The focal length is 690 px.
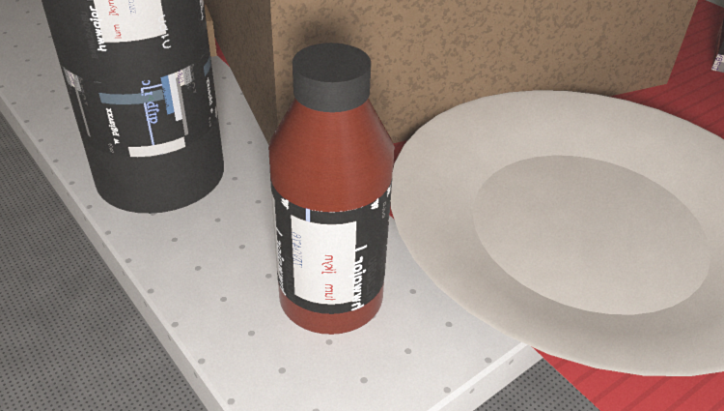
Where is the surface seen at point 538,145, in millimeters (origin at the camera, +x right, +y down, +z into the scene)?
(112, -38, 436)

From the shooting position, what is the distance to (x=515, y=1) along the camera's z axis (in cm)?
41.0

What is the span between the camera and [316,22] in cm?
36.8

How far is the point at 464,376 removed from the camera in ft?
1.022

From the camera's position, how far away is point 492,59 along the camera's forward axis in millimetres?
431

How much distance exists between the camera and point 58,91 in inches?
18.84

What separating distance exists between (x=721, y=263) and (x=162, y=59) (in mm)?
305

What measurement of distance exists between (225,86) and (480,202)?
20.8 centimetres

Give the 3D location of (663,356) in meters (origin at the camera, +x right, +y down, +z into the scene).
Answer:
(0.132, 0.066, 0.302)

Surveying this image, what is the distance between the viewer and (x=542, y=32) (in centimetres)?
43.3

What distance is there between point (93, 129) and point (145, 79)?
0.046m

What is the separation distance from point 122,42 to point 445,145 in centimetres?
19.4

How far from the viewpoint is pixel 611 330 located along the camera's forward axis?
32.2cm

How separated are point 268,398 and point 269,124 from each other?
181 mm

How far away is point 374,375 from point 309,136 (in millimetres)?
116

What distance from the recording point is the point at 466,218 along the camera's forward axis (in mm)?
384

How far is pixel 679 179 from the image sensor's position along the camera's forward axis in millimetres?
413

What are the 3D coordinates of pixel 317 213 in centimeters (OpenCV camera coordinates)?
(-1.8, 0.3, 27.7)
